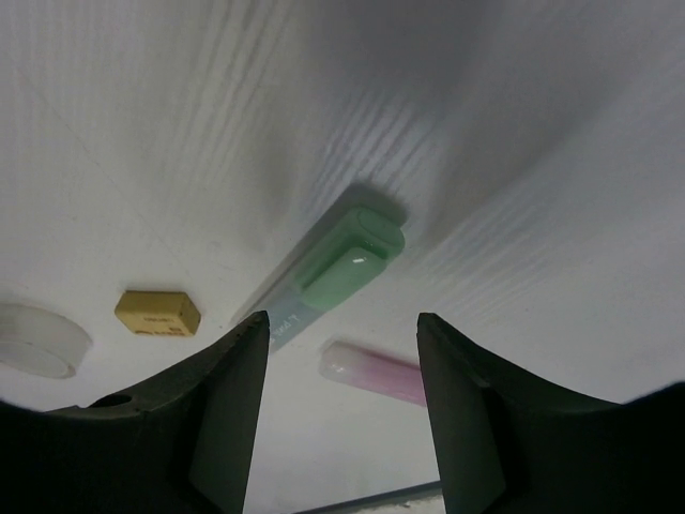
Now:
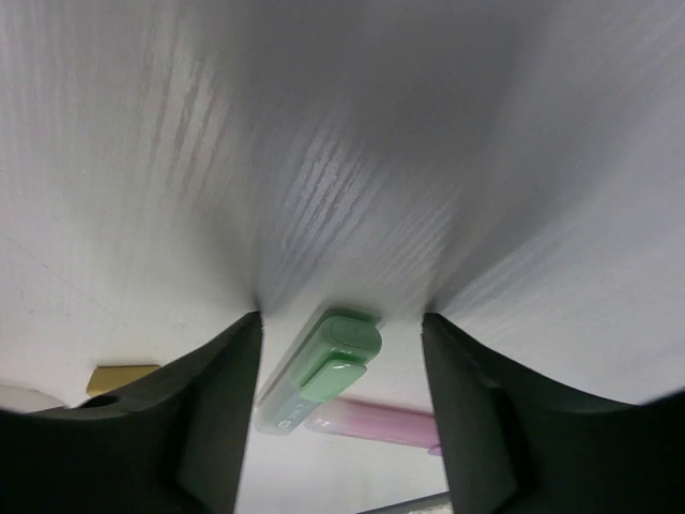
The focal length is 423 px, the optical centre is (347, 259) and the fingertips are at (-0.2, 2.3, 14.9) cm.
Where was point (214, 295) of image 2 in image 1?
[250, 212]
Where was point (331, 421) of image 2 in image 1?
[345, 368]
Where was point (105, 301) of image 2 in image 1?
[146, 210]
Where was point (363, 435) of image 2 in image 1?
[373, 387]
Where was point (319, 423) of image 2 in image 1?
[333, 369]
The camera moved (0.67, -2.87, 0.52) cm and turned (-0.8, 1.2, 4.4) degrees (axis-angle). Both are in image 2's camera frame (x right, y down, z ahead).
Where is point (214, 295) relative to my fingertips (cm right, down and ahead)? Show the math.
Match in image 1: (250, 212)
Lens distortion: small
Corrected for the turn = (250, 212) rotated by (0.8, -1.2, -4.4) degrees = (237, 214)
Parallax in y = 214 - 295 = -81 px
Pixels from centre = 214 - 259 = -45 px
Depth = (focal length × move down - pixels from centre × move ahead) / parallax = (423 × (-2.87) - (-45) × 0.52) / (-81) = (-1214.01 - (-23.4)) / (-81) = -1190.61 / (-81) = 14.7 cm
Right of the camera = (x - centre x) × depth / focal length = (214 - 347) × 14.7 / 423 = -4.6 cm
Down from the camera = (y - centre y) × depth / focal length = (295 - 259) × 14.7 / 423 = 1.3 cm
From the fingertips = (right, down, depth) - fingertips = (-4.6, 1.3, 14.7) - (-0.2, 2.3, 14.9) = (-4.4, -1.0, -0.2) cm
If I closed now, would that point be between the fingertips? maybe
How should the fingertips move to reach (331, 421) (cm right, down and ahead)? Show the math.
Match in image 1: (345, 368)
Lens distortion: small
Corrected for the turn = (345, 368) rotated by (0.8, -1.2, -4.4) degrees = (344, 362)
Parallax in y = 362 - 421 = -59 px
Pixels from centre = 362 - 259 = 103 px
Depth = (focal length × move down - pixels from centre × move ahead) / parallax = (423 × (-2.87) - 103 × 0.52) / (-59) = (-1214.01 - 53.56) / (-59) = -1267.57 / (-59) = 21.5 cm
Right of the camera = (x - centre x) × depth / focal length = (331 - 347) × 21.5 / 423 = -0.8 cm
Down from the camera = (y - centre y) × depth / focal length = (421 - 259) × 21.5 / 423 = 8.2 cm
From the fingertips = (right, down, depth) - fingertips = (-0.8, 8.2, 21.5) - (-0.2, 2.3, 14.9) = (-0.6, 5.9, 6.6) cm
If I closed now, would that point be between the fingertips? no
